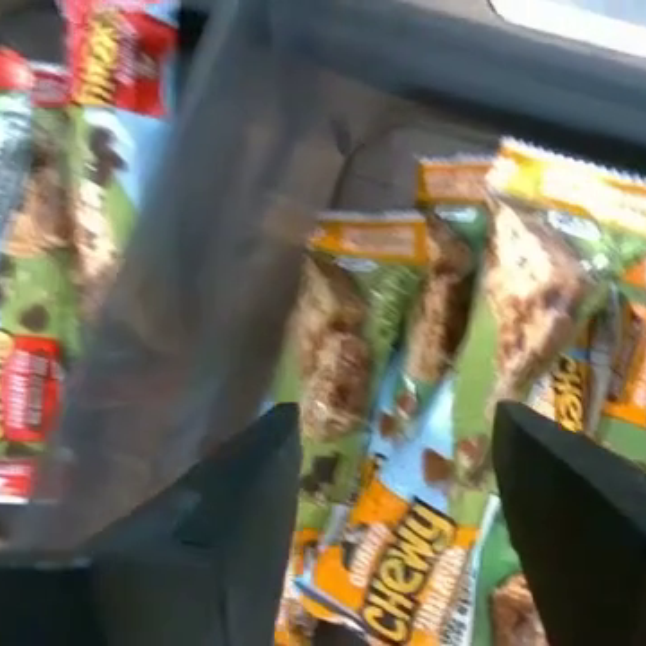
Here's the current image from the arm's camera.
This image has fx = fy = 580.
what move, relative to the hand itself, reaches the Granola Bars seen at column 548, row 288 3.6 centimetres right, then 1.8 centimetres up, then 2.8 centimetres forward.
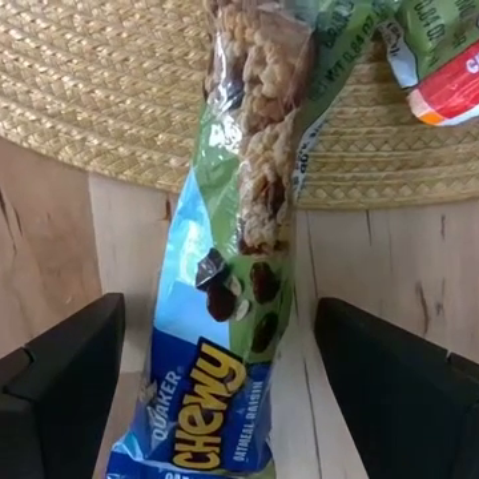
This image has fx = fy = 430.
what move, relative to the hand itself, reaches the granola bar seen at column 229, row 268 0.3 centimetres left, then 2.1 centimetres up, then 1.7 centimetres back.
